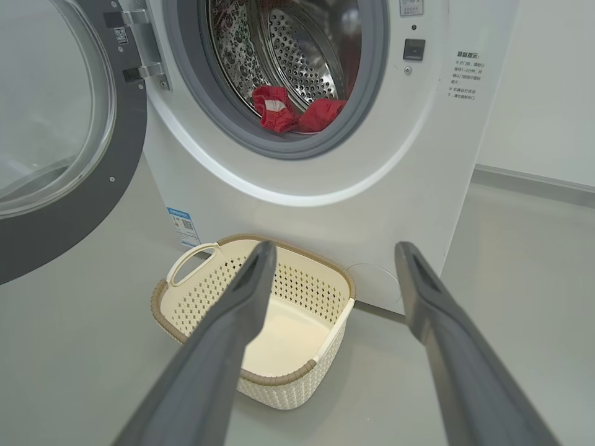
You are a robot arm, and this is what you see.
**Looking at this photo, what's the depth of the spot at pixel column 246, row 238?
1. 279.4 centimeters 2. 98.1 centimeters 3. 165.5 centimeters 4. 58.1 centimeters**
4.

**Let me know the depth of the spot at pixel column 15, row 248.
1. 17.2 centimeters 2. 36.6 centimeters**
2.

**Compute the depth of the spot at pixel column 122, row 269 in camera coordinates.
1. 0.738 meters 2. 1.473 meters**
1.

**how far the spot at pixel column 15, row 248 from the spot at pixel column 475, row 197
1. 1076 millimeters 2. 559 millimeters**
1.

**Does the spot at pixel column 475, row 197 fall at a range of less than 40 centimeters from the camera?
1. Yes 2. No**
2.

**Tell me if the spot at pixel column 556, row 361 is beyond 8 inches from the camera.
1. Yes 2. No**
1.

